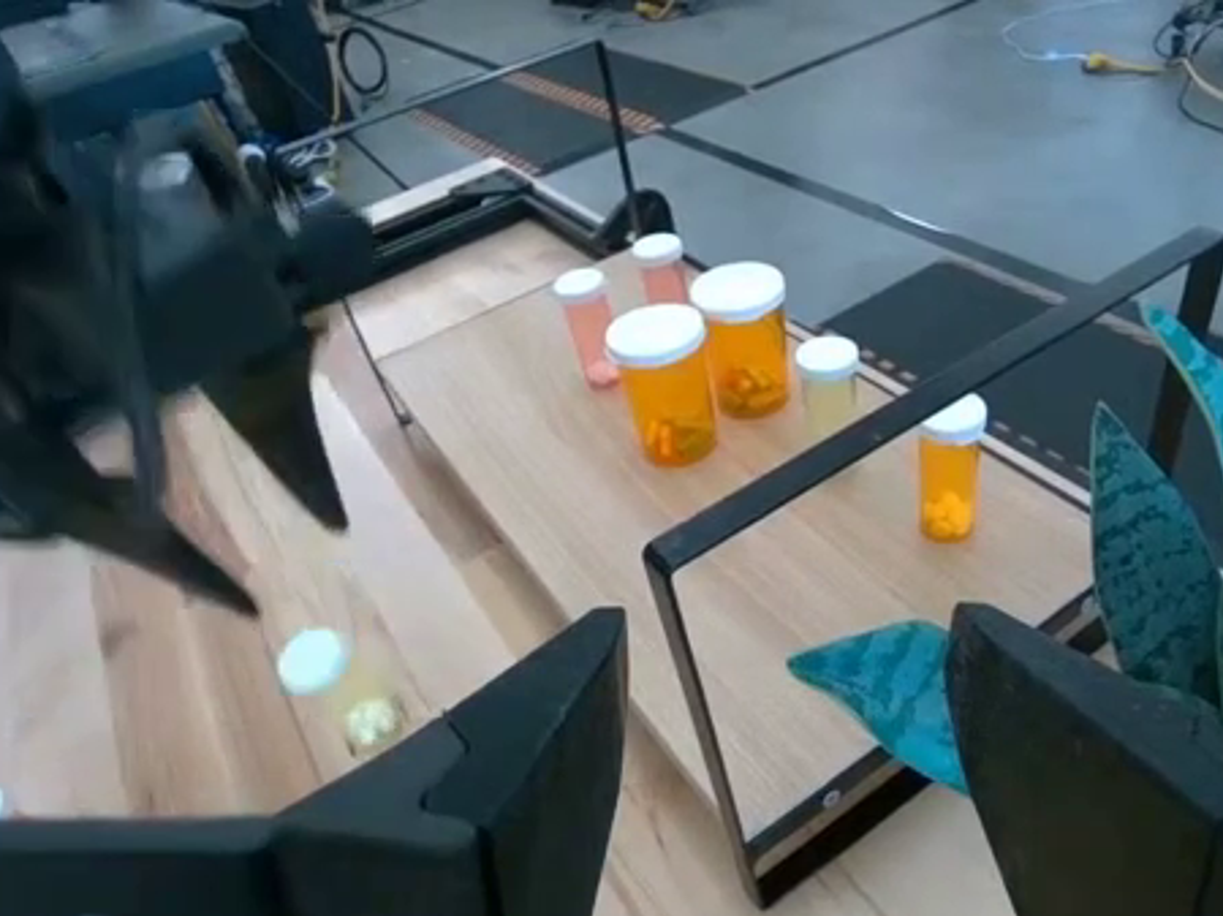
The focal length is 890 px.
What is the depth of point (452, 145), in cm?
345.6
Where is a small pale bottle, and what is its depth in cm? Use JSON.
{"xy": [322, 675], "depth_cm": 34.9}
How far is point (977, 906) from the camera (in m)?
0.30
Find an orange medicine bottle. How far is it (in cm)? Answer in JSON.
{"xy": [737, 289], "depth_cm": 41.4}
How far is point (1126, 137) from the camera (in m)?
2.74
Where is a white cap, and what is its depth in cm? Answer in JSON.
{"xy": [659, 330], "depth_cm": 39.5}
